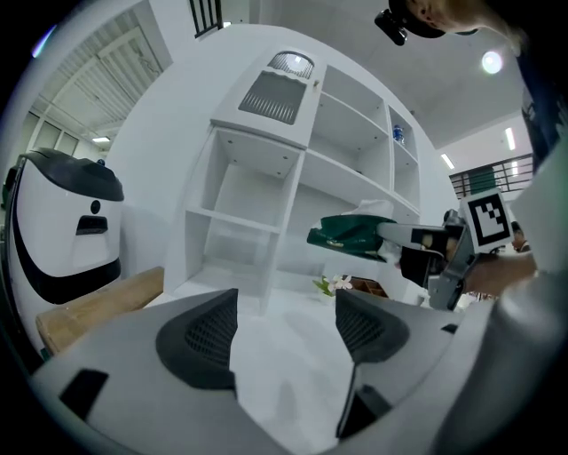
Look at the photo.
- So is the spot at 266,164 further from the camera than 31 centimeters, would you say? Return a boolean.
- True
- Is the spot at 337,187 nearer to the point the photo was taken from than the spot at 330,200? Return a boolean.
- True
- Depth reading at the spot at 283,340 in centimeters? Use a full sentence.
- The camera is separated from the spot at 283,340 by 25.0 centimeters.
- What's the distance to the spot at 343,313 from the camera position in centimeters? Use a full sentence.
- In this image, the depth of the spot at 343,313 is roughly 7.8 centimeters.
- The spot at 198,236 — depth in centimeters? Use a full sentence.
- The spot at 198,236 has a depth from the camera of 40.9 centimeters.
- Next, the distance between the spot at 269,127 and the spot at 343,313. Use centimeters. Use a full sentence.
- The distance of the spot at 269,127 from the spot at 343,313 is about 43.1 centimeters.
